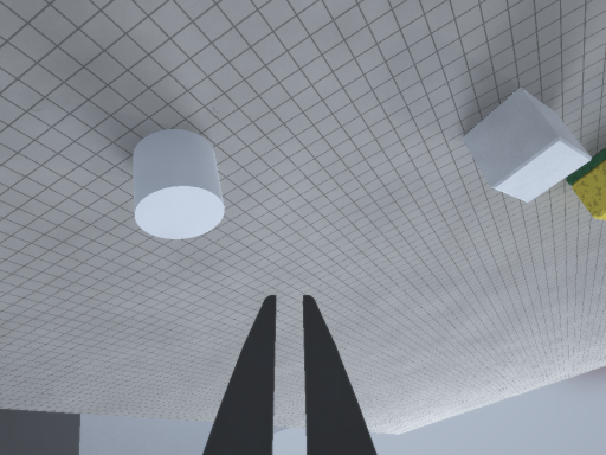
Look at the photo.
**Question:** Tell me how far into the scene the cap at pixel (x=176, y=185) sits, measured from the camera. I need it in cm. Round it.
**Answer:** 16 centimeters

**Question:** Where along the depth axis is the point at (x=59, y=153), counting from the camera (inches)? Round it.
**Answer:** 7 inches

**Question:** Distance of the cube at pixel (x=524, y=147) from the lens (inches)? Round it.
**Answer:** 8 inches

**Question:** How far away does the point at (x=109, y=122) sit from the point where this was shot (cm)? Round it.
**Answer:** 17 centimeters

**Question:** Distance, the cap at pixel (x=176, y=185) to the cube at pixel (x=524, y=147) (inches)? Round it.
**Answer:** 6 inches

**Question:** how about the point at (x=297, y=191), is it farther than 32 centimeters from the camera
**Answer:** no

